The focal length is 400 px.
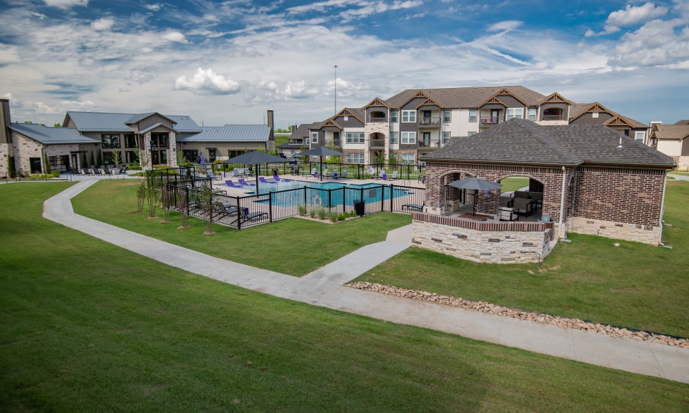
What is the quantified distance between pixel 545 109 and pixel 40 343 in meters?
50.9

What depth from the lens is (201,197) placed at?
2000cm

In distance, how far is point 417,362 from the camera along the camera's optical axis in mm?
6863

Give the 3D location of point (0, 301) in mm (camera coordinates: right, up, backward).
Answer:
(-6773, -1864, -7902)

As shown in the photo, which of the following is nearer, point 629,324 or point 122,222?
point 629,324

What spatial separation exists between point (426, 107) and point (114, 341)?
1879 inches

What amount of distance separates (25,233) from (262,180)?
19.6 metres

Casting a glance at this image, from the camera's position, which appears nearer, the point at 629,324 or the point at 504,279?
the point at 629,324

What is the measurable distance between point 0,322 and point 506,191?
97.3ft

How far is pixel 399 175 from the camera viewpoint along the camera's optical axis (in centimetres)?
3934

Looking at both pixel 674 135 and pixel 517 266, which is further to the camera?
pixel 674 135

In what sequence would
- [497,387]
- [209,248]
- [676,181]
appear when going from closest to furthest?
1. [497,387]
2. [209,248]
3. [676,181]

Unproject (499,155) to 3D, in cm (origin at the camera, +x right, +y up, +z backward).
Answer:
(707, 234, -1828)

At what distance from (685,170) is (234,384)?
2983 inches

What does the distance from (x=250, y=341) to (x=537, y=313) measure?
291 inches

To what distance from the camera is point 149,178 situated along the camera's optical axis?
80.5 ft

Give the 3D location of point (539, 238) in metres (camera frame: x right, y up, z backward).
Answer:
(6.76, -1.11, -13.89)

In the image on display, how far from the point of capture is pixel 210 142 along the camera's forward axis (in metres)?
55.0

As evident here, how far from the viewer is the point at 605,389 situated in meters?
6.37

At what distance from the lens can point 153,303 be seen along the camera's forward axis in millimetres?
8805

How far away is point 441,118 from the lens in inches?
1971

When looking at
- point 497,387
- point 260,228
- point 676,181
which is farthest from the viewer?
point 676,181

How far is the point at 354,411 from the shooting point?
17.2ft
